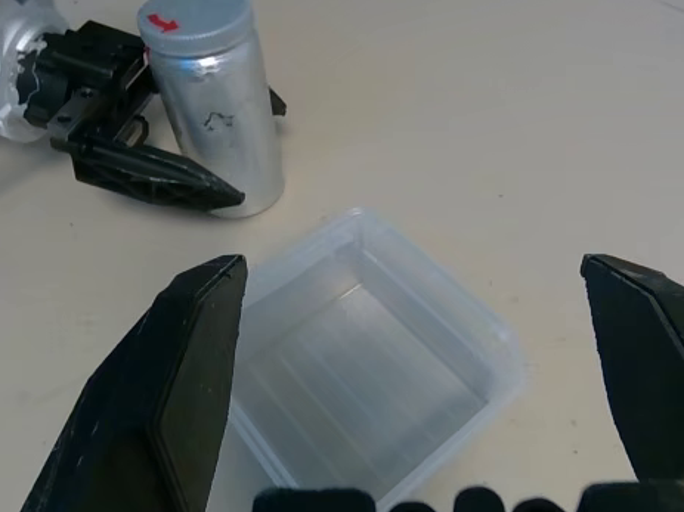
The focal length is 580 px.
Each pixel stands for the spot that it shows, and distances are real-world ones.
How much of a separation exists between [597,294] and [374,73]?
33.9 cm

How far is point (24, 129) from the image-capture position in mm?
316

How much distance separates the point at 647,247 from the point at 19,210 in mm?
354

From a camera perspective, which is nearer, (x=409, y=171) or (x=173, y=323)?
(x=173, y=323)

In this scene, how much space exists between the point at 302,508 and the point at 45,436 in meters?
0.229

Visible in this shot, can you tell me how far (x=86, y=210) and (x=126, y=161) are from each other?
78mm

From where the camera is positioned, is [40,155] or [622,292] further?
[40,155]

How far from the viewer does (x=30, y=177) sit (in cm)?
36.8

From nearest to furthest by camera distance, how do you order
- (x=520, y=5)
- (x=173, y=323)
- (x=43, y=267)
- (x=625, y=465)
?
1. (x=173, y=323)
2. (x=625, y=465)
3. (x=43, y=267)
4. (x=520, y=5)

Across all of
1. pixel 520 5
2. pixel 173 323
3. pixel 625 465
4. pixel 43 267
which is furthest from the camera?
pixel 520 5

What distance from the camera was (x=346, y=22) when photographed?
473mm

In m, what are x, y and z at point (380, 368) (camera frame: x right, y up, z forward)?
(0.018, -0.051, 0.264)

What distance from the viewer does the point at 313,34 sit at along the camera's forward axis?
46.3 centimetres

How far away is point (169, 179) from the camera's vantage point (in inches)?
11.25

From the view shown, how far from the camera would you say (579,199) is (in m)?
0.324

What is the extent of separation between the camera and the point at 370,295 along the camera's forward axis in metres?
0.291

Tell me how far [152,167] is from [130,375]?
216 mm

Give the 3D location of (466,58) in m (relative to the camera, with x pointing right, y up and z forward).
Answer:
(0.093, 0.148, 0.429)

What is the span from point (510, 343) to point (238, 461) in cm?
12.2

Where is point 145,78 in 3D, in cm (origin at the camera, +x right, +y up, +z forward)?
(-10.5, 9.5, 31.4)

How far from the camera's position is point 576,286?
11.26 inches

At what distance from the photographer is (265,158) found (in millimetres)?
315

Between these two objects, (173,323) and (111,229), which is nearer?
(173,323)
